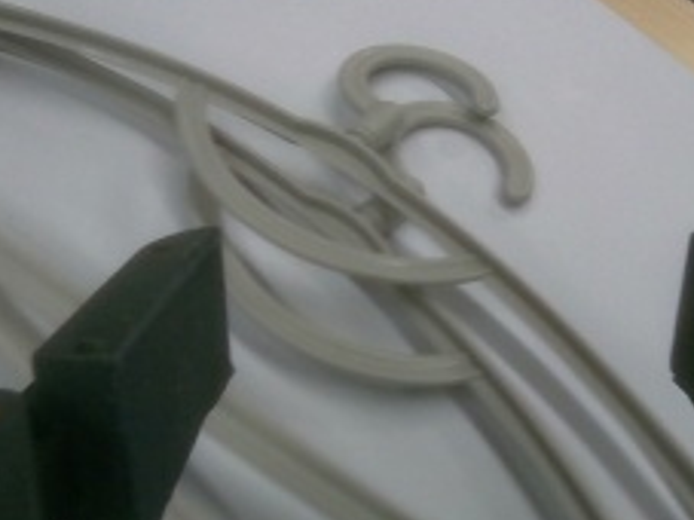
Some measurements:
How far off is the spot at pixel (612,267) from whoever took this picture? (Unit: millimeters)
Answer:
Looks like 237 mm.
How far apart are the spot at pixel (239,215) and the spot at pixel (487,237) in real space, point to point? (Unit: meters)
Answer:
Somewhere around 0.090 m.
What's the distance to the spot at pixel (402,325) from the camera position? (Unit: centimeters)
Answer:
Its depth is about 21.1 cm.
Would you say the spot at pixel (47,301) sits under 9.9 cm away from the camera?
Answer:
no
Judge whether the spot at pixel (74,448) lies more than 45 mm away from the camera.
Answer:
yes
